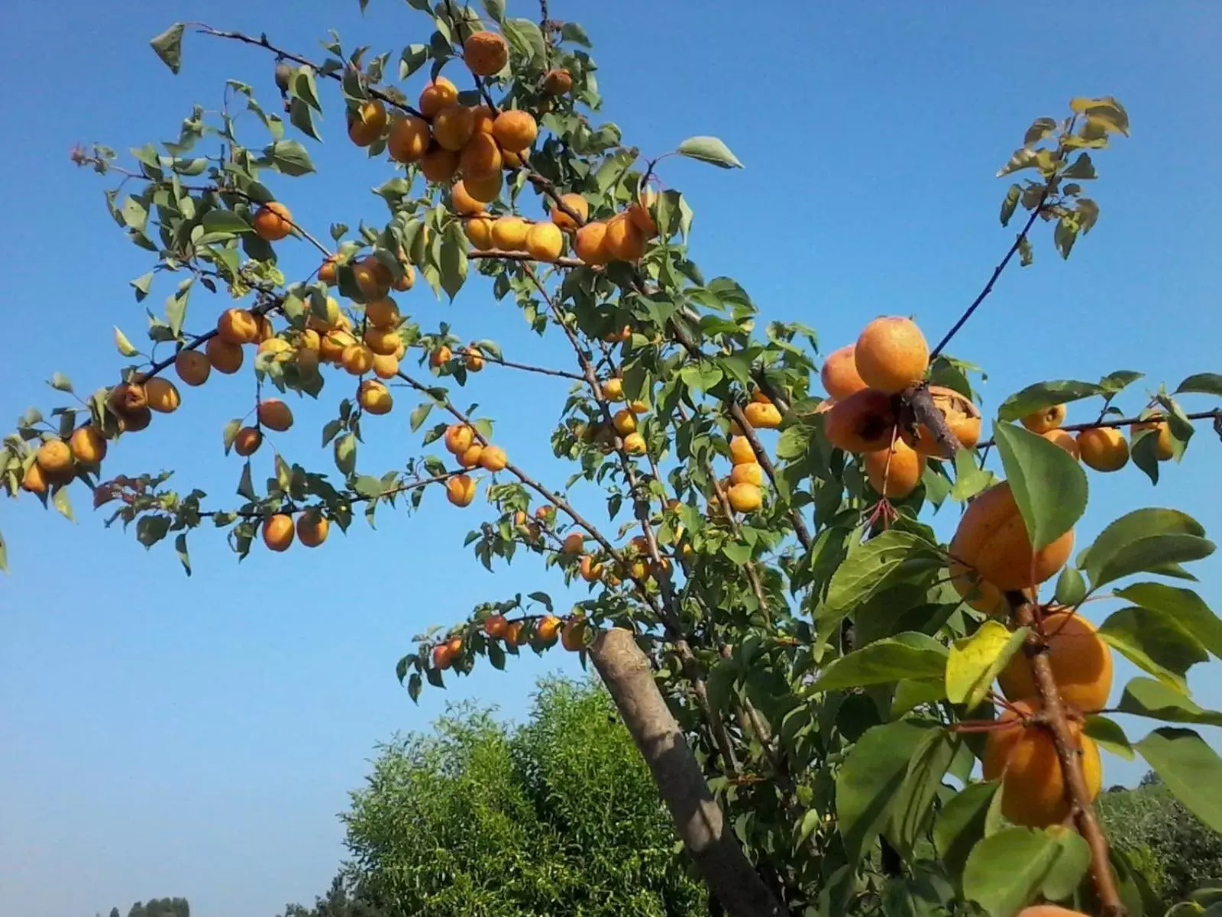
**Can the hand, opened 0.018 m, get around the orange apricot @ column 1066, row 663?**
Nope.

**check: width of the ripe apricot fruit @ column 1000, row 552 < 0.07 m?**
Yep.

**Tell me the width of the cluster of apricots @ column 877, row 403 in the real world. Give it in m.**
I'd say 0.087 m.

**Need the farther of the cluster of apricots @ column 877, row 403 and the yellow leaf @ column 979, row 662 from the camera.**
The cluster of apricots is further away.

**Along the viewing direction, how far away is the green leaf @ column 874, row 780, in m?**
0.511 m.

